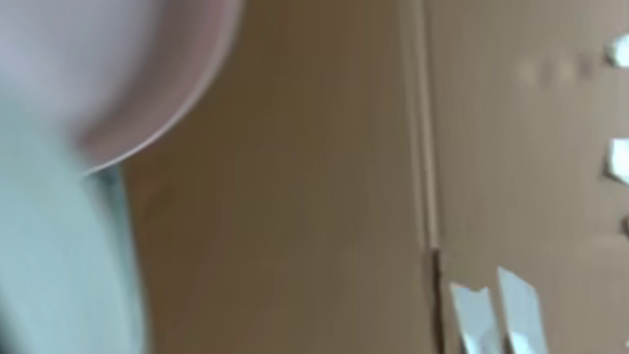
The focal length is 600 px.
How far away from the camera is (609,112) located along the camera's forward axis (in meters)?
0.82

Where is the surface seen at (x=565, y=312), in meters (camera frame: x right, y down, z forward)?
(0.347, 0.188, 0.824)

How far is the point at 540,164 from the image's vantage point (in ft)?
2.66

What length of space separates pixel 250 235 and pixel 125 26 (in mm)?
519

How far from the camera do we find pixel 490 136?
0.80 m

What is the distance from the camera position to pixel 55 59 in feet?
0.83

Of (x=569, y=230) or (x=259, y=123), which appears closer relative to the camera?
(x=259, y=123)

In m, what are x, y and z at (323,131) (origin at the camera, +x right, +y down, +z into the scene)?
(0.011, -0.058, 0.770)

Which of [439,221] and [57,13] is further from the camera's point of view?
[439,221]

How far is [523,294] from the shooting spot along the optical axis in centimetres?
81.3

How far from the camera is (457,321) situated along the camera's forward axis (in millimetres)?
800

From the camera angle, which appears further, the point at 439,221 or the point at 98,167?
the point at 439,221

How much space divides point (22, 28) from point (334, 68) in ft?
1.79

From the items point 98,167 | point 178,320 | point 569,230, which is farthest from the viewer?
point 569,230

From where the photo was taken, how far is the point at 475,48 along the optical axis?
793 millimetres

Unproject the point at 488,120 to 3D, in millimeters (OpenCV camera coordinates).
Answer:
(229, -74, 800)

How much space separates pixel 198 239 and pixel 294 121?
7.58 inches

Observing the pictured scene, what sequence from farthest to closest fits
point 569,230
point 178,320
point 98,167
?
point 569,230 > point 178,320 > point 98,167

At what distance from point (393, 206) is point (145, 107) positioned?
55.8 cm

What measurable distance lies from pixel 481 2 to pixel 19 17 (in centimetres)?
66.0

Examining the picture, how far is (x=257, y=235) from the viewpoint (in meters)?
0.76

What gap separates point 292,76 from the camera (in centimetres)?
76.2

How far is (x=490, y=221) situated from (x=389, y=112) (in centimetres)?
20.0
